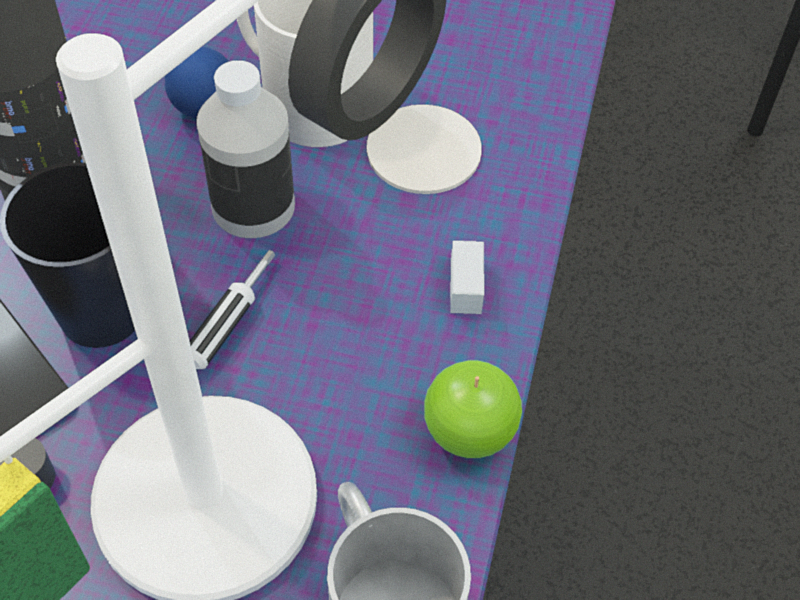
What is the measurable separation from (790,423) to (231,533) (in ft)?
4.138

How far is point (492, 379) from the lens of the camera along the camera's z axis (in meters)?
0.766

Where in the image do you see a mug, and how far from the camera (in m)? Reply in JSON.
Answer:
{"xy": [395, 555], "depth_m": 0.745}

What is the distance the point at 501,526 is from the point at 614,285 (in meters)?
0.469

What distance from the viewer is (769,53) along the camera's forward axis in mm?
2254

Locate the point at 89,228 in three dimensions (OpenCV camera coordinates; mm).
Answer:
(-216, -50, 831)

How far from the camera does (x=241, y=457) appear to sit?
0.779 metres

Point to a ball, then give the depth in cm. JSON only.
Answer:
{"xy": [193, 80], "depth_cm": 92.3}

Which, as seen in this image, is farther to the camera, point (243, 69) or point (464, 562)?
point (243, 69)

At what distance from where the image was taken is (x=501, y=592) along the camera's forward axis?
1642 mm

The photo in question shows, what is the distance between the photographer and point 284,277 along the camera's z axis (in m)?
0.879

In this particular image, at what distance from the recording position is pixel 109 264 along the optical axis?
2.492 ft

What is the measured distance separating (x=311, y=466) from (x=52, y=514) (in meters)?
0.236

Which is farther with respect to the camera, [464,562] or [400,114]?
[400,114]

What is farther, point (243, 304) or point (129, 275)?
point (243, 304)

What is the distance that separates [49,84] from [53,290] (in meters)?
0.137

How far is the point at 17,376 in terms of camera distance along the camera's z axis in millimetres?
817

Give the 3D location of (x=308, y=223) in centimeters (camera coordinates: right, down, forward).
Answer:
(-6.9, -5.8, 90.8)

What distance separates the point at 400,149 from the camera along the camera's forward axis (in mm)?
947
